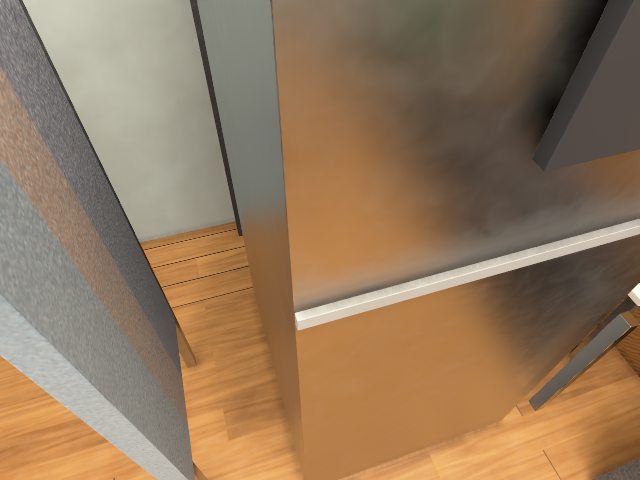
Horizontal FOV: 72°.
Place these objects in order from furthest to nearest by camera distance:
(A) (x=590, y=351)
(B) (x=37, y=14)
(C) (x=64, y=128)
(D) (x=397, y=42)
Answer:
(B) (x=37, y=14) → (A) (x=590, y=351) → (C) (x=64, y=128) → (D) (x=397, y=42)

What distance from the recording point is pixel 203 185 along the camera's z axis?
227.5 centimetres

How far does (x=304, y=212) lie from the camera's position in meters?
0.49

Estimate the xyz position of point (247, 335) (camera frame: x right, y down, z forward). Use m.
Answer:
(-0.345, 0.454, 2.077)

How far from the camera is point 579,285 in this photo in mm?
935

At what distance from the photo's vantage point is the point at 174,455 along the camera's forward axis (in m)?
1.10

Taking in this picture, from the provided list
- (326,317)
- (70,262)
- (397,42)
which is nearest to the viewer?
(397,42)

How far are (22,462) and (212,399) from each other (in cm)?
74.9

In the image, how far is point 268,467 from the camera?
67.45 inches

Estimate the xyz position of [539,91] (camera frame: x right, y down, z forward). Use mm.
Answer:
(234, -158, 465)

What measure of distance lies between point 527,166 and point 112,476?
185.2cm

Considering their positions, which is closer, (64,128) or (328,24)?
(328,24)

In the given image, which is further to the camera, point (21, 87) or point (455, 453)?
point (455, 453)

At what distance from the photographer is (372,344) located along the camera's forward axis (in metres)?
0.83

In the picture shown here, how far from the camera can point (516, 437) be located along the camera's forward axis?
1793mm

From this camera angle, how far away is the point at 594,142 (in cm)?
49.6

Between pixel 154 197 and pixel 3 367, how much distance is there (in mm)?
1015

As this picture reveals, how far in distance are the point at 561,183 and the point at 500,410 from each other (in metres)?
1.33

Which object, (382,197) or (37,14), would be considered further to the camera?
(37,14)

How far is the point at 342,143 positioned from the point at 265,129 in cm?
10.2

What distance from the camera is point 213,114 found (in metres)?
1.89

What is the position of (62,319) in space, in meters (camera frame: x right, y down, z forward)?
(-0.369, 0.114, 0.627)

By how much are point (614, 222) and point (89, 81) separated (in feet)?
5.94
